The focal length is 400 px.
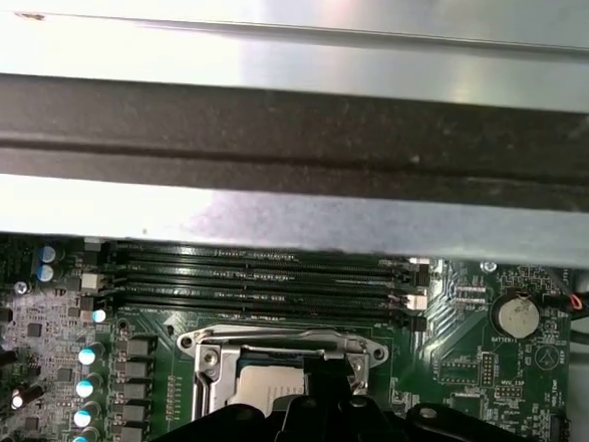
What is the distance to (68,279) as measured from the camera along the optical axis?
19.5cm

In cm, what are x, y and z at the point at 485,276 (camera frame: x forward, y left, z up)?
(19.5, -9.5, -2.8)

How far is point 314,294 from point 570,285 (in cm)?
13.9

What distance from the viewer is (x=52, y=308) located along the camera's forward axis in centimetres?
19.5

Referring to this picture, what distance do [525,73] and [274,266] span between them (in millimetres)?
179

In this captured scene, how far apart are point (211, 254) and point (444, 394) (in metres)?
0.134

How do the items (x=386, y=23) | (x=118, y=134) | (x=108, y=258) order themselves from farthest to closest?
(x=386, y=23)
(x=108, y=258)
(x=118, y=134)

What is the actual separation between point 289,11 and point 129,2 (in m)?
0.090

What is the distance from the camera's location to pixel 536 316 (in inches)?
7.42

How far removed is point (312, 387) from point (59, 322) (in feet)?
0.452

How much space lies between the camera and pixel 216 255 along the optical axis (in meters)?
0.194

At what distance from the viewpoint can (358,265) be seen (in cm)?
19.3

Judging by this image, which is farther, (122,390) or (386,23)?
(386,23)

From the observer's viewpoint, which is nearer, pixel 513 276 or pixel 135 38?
pixel 513 276

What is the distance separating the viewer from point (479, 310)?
0.637 feet

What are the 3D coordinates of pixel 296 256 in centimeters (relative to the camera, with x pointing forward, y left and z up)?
(19.4, -0.1, -1.7)

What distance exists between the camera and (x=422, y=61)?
22.3 centimetres

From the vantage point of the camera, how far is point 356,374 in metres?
0.186

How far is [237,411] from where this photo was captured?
10.7cm

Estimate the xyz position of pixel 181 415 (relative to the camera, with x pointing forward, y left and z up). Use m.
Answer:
(0.192, 0.055, -0.094)

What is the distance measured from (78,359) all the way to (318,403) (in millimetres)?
140

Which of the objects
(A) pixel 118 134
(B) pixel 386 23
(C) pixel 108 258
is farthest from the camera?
(B) pixel 386 23
